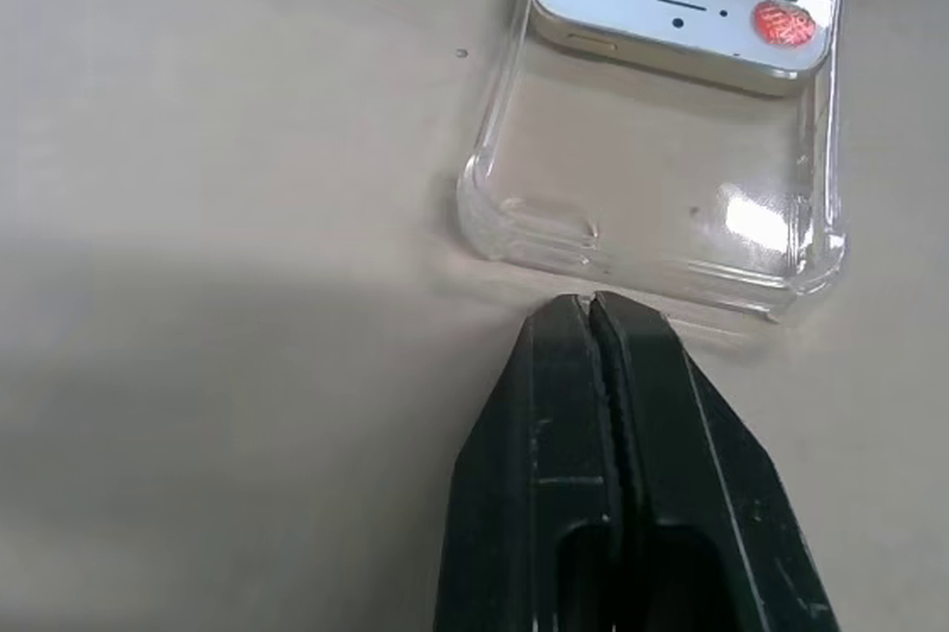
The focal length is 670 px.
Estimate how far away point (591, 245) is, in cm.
10.7
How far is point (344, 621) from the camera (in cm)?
8.0
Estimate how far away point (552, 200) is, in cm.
10.7
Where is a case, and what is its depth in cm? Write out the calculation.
Pixel: (645, 181)
Edge pixels: (492, 86), (836, 188)
Span in pixels = sqrt((836 - 492)^2 + (188 - 86)^2) = 359 px
Real span ≈ 6.1 cm
Distance = focal length * real span / span in pixels = 670 * 6.1 / 359 = 11.4 cm
